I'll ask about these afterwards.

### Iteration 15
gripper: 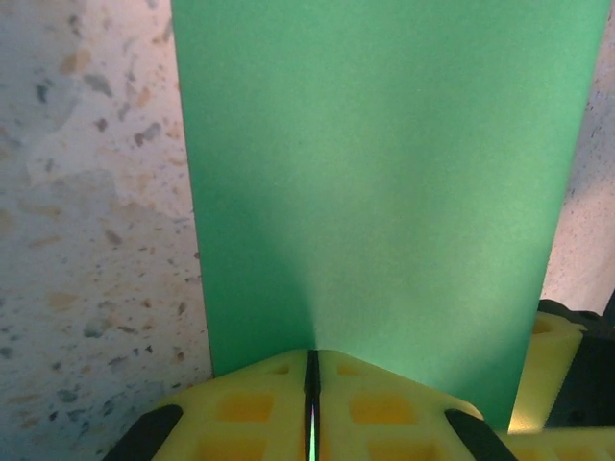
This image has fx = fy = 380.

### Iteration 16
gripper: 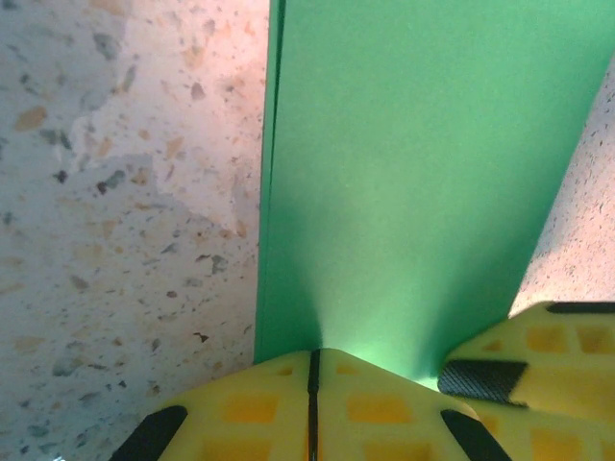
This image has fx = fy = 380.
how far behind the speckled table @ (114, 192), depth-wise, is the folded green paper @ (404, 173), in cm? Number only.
2.9
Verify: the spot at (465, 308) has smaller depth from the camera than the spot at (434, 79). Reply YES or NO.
NO
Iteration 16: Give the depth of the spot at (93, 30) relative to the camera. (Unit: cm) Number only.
4.4
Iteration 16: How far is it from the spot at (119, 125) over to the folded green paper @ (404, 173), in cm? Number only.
5.6
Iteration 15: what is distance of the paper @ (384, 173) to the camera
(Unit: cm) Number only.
7.8
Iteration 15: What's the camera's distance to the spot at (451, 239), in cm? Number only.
9.2
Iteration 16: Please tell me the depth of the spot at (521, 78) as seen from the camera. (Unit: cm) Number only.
9.5
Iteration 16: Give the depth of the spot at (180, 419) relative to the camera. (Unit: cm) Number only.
5.9
